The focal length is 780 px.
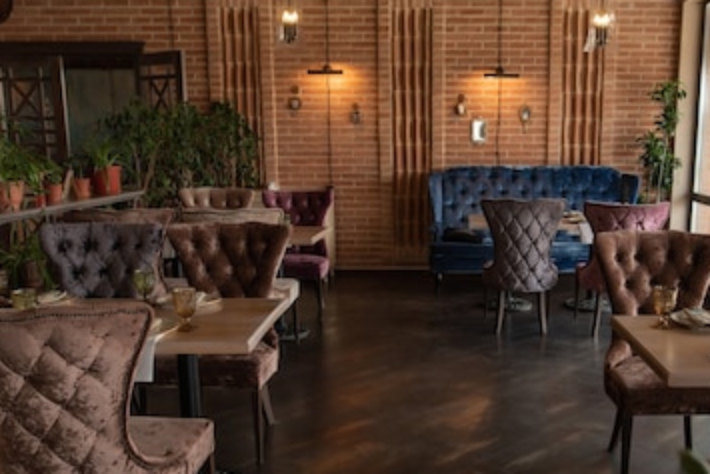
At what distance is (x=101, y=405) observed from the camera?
7.40 feet

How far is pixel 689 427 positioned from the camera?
3.14 metres

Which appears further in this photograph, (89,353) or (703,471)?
(89,353)

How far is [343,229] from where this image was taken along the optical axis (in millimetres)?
8372

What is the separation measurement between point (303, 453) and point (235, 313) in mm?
957

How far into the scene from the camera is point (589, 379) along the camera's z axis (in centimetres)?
460

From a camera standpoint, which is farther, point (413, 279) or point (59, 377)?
point (413, 279)

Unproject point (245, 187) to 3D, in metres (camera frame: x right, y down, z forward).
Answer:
(-1.10, -0.50, 8.19)

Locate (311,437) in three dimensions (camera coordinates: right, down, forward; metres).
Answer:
(-0.21, 0.99, 3.85)

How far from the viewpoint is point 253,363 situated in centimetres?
348

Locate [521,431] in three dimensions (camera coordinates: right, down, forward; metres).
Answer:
(0.84, 0.98, 3.82)

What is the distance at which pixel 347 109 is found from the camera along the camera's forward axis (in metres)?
8.26

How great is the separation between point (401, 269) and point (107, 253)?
4569 millimetres

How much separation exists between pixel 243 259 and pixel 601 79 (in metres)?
5.23

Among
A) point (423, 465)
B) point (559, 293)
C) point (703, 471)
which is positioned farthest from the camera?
point (559, 293)

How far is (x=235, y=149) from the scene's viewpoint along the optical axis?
8036 millimetres

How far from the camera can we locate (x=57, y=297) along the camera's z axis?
130 inches

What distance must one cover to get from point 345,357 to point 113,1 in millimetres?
5008

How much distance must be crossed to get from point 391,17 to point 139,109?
2638 millimetres

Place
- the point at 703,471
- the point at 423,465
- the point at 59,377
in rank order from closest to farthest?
the point at 703,471, the point at 59,377, the point at 423,465

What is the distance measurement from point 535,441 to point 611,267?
0.94 metres

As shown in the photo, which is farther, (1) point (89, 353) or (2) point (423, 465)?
(2) point (423, 465)

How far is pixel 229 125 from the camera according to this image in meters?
8.02
